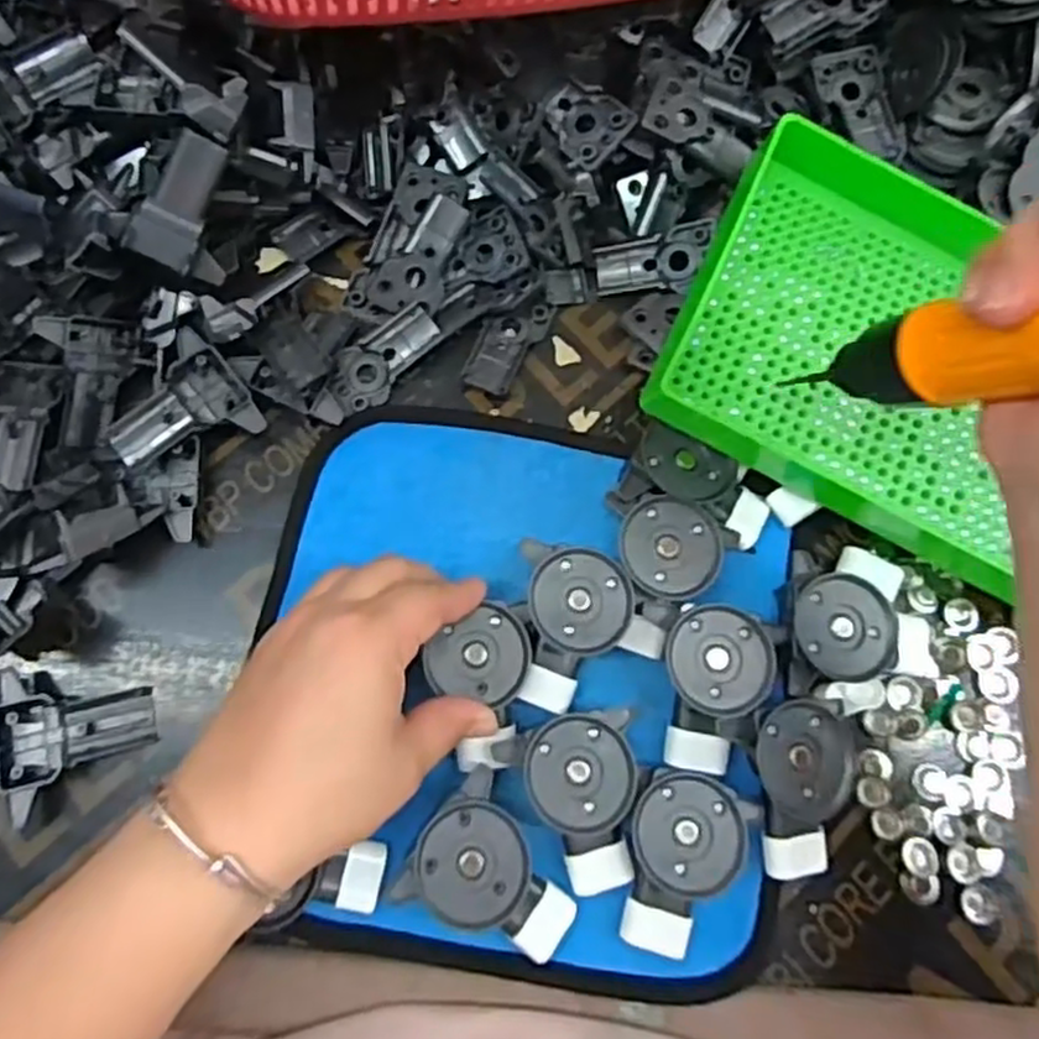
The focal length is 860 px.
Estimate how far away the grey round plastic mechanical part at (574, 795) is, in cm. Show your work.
Opposite edges: (535, 728), (625, 887)
Physical size: about 7.1 cm
Size in the image = sqrt((625 - 535)^2 + (887 - 728)^2) = 183 px
Distance from the camera = focal length * physical size / size in the image = 860 * 7.1 / 183 = 33.4 cm
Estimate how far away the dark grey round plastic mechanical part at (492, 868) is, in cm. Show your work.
Opposite edges: (439, 810), (544, 966)
Physical size: about 7.2 cm
Size in the image = sqrt((544 - 439)^2 + (966 - 810)^2) = 188 px
Distance from the camera = focal length * physical size / size in the image = 860 * 7.2 / 188 = 32.9 cm
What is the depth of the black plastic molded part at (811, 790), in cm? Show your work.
Opposite edges: (794, 697), (813, 877)
Physical size: about 7.3 cm
Size in the image = sqrt((813 - 794)^2 + (877 - 697)^2) = 181 px
Distance from the camera = focal length * physical size / size in the image = 860 * 7.3 / 181 = 34.7 cm
